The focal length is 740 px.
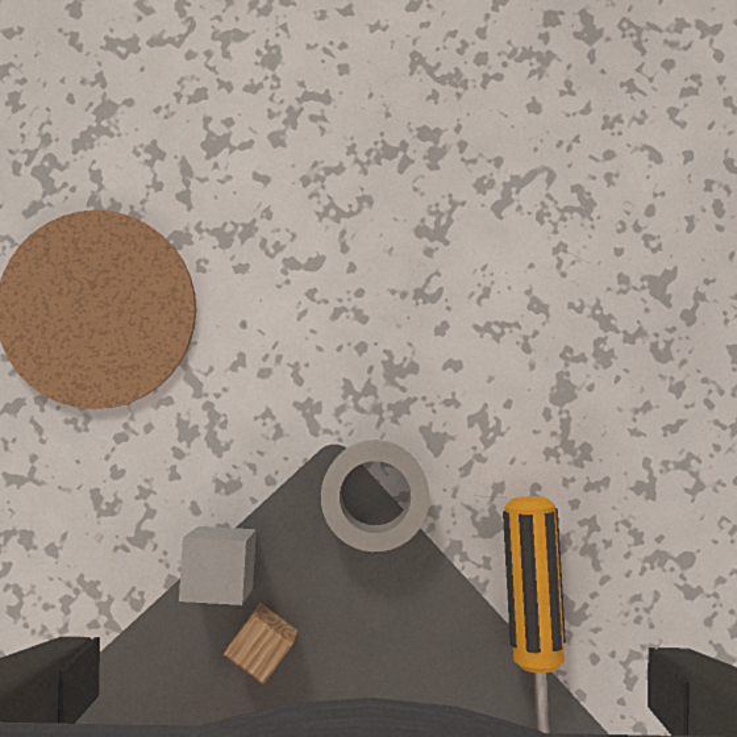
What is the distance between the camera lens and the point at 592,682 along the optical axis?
1.130ft

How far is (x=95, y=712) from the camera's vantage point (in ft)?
1.137

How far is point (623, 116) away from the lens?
35.3 cm

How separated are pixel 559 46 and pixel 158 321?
0.762ft

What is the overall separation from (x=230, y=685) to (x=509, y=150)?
0.934ft

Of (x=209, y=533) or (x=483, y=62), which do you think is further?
(x=483, y=62)

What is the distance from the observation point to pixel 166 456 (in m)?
0.350

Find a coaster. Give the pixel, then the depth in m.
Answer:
(96, 309), 0.349 m

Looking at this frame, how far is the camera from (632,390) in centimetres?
34.9

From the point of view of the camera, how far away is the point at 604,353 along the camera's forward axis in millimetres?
350

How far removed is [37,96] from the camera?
0.357 meters

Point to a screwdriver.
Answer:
(534, 592)

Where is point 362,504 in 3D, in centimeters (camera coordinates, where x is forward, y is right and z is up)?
(34.8, -0.3, -6.4)

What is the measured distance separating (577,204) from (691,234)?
0.184 feet

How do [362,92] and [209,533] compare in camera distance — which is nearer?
[209,533]

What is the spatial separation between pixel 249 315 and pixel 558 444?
15.9 cm

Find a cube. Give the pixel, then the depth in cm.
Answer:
(217,565), 32.1 cm

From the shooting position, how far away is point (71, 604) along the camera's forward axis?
0.349m

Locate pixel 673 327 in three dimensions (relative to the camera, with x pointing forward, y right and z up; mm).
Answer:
(350, 144, 20)
